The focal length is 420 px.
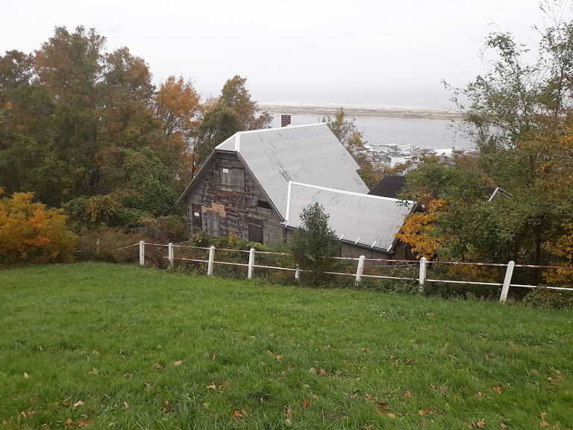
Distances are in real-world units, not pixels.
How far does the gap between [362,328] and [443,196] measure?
715 centimetres

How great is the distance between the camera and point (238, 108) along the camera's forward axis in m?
43.9

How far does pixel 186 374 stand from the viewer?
6297 millimetres

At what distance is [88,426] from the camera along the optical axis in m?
5.04

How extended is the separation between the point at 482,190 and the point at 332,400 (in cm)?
1178

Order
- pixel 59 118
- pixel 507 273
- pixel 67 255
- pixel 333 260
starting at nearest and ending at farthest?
pixel 507 273, pixel 333 260, pixel 67 255, pixel 59 118

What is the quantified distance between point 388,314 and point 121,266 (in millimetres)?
13351

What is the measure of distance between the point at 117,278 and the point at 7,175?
23.1 m

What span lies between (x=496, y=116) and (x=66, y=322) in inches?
773

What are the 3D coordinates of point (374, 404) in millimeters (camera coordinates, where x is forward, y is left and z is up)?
(5480, -1168, -2498)

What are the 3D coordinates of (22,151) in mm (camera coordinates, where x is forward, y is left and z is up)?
(30703, 19568, 4664)

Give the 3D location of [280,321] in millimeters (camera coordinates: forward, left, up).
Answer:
(9125, 123, -2338)

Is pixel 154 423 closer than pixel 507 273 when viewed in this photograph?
Yes

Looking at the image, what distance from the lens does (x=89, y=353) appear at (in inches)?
289

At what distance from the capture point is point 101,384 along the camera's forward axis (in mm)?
6090

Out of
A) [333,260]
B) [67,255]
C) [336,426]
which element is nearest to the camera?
[336,426]

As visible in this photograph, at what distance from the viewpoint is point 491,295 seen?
1166 centimetres

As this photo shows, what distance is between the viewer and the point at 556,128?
1389 centimetres

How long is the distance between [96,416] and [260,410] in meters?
2.09

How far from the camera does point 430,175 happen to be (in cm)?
1498

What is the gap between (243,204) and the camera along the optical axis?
23.9m
